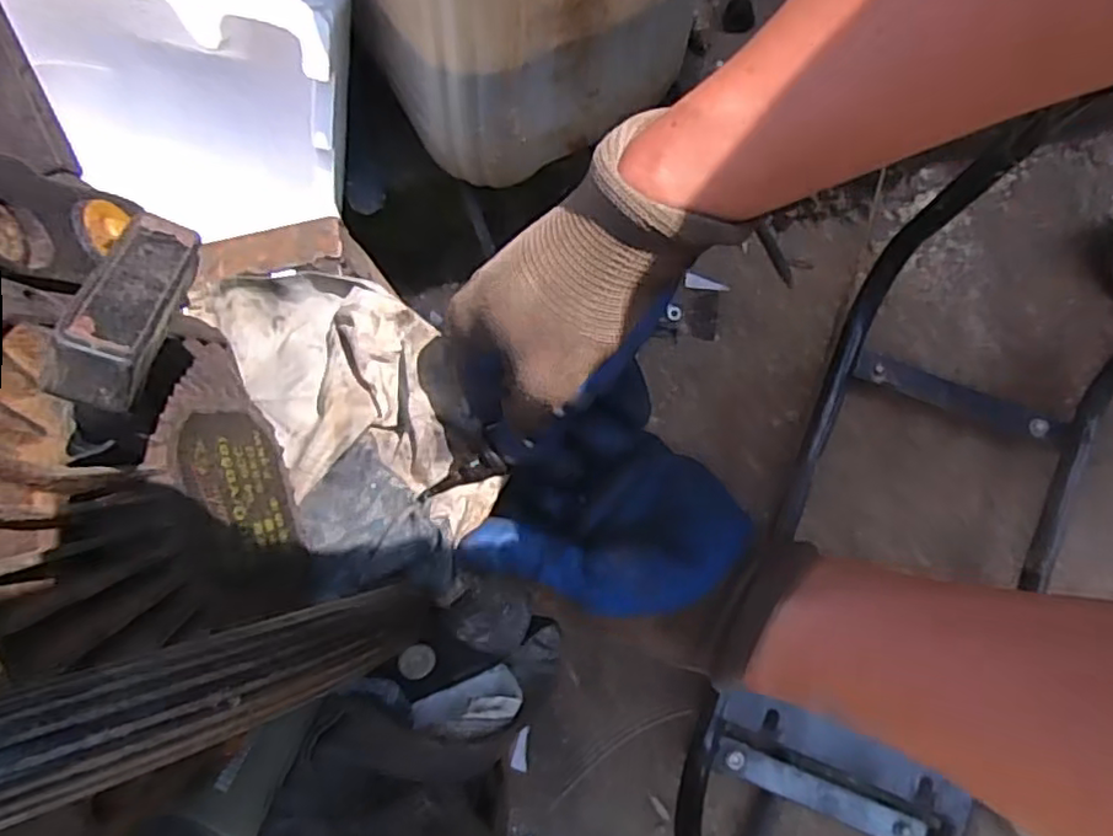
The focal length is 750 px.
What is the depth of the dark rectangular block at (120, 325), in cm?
20.5
